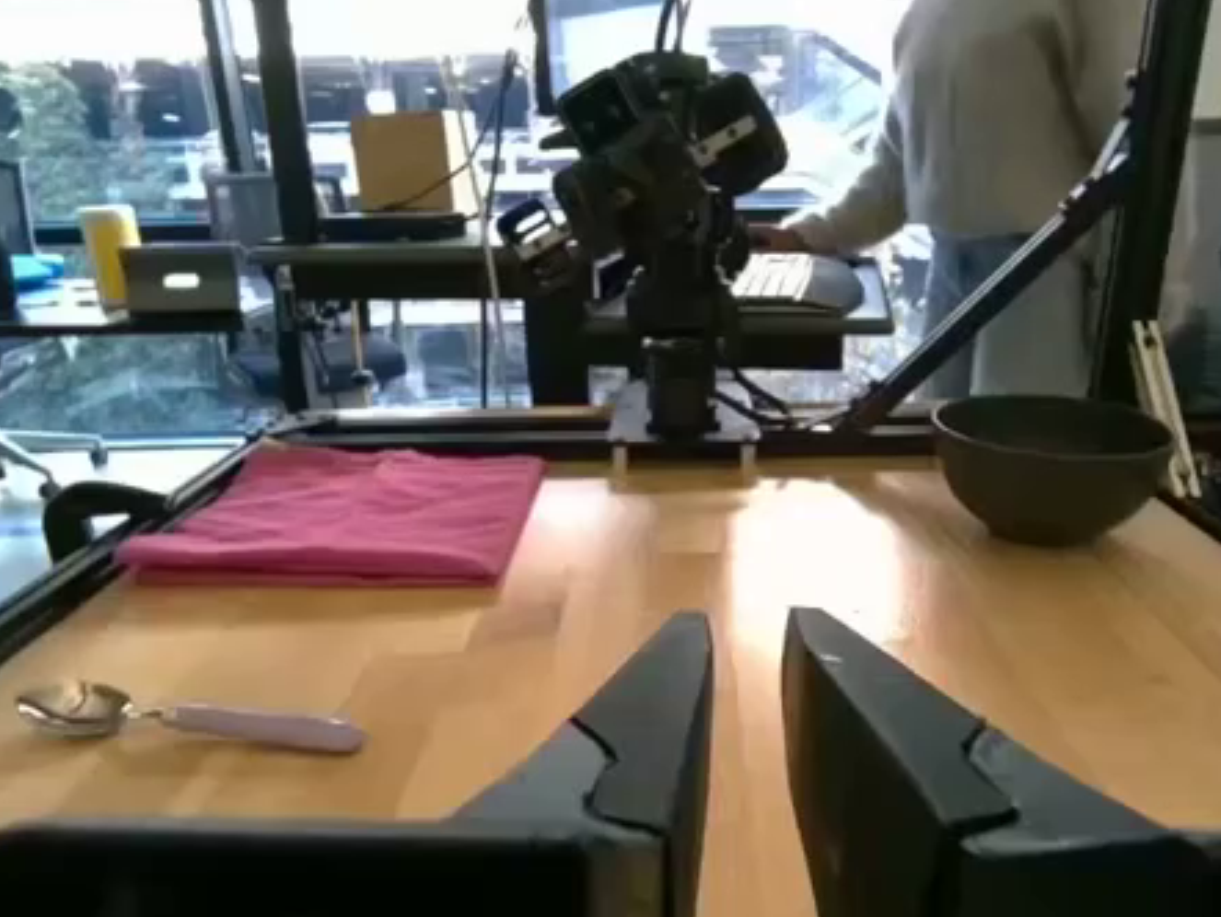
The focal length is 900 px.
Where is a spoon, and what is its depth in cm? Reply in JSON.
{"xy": [73, 708], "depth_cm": 41.2}
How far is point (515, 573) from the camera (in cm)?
56.4
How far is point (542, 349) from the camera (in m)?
1.08
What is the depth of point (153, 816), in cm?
35.6
